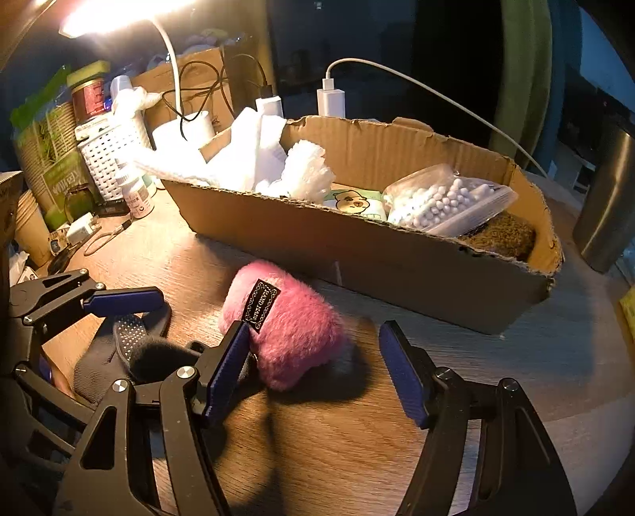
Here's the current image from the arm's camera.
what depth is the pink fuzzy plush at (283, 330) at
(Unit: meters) The pink fuzzy plush at (283, 330) sits about 0.108 m away.
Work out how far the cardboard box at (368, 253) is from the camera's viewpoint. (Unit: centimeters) The camera is 11.3 cm from the cardboard box at (368, 253).
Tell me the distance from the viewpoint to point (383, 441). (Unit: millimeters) Close to 92 mm.
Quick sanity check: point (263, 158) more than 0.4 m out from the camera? Nope.
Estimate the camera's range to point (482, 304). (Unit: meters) About 0.101 m.
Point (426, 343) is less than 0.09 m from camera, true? Nope.
